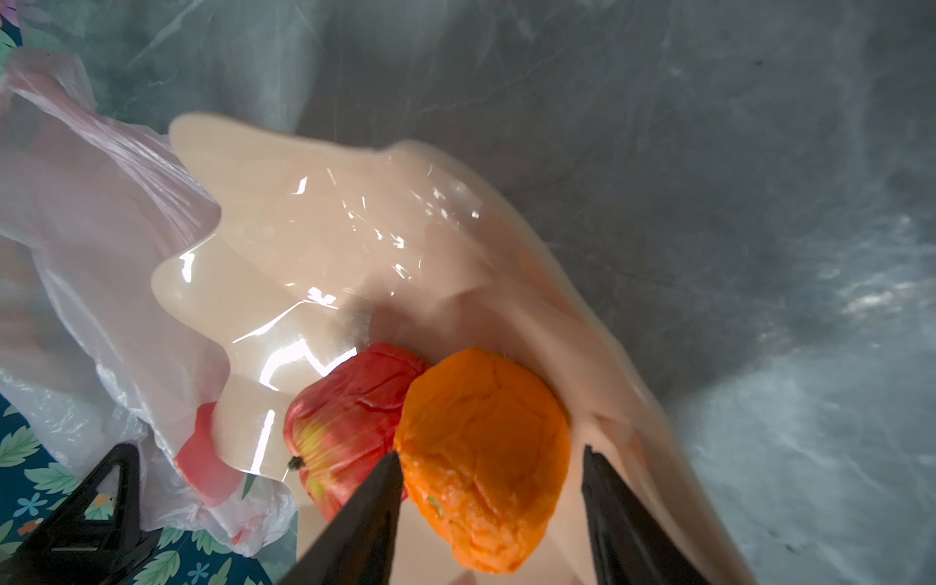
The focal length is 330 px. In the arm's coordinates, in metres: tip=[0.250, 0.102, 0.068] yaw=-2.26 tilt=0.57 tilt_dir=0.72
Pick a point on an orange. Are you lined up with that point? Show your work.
Orange: pixel (469, 486)
Spot straight below the gripper: (484, 470)
Gap right in the image: about -0.001 m
Gap up in the image: about 0.001 m
Image right, in the arm's axes = (cos(yaw), sin(yaw)) = (cos(-2.26), sin(-2.26)) = (-0.636, -0.772)
Image up, in the arm's axes = (-sin(yaw), cos(yaw)) = (0.772, -0.636)
Move = gap right * image right + gap up * image up = -0.001 * (-0.636, -0.772) + 0.001 * (0.772, -0.636) = (0.001, 0.000) m
Target = tip + move = (0.250, 0.102) + (0.001, 0.000) = (0.251, 0.102) m
Distance to move = sqrt(0.001^2 + 0.000^2) = 0.001 m
Lined up (within 0.02 m)? 0.001 < 0.02, so yes
